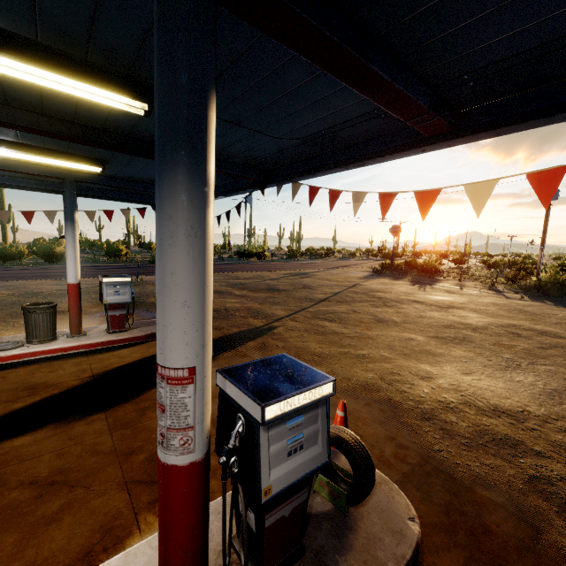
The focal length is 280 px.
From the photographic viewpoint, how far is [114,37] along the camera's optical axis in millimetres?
2254

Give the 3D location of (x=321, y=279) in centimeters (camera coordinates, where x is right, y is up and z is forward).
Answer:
(281, 23, 2066)

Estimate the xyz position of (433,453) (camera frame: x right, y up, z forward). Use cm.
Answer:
(211, -238, 395)

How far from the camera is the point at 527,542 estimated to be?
9.03 feet

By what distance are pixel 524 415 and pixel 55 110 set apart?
850 cm

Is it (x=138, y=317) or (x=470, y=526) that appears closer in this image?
(x=470, y=526)

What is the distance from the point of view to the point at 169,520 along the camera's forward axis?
1494 millimetres

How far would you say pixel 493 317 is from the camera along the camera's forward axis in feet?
39.4

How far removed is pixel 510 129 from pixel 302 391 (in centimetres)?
331

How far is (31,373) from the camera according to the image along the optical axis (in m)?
5.62

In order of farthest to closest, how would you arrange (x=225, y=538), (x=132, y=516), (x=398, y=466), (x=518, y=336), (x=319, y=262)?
(x=319, y=262) → (x=518, y=336) → (x=398, y=466) → (x=132, y=516) → (x=225, y=538)

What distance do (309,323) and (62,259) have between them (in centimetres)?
2526

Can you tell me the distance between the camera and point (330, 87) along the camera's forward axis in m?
2.82

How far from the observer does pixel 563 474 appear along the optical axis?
3596mm

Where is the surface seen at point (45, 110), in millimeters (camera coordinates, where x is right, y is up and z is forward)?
(-3043, 2205, 3627)

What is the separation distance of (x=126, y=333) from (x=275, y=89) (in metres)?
7.17

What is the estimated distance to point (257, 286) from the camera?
16.8 metres

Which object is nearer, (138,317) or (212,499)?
(212,499)

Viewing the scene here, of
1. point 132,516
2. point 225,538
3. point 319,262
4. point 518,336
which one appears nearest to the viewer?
point 225,538

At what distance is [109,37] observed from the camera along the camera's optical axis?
2.26 metres

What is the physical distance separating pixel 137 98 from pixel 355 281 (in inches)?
745

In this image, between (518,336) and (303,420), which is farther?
(518,336)

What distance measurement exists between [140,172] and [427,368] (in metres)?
8.21
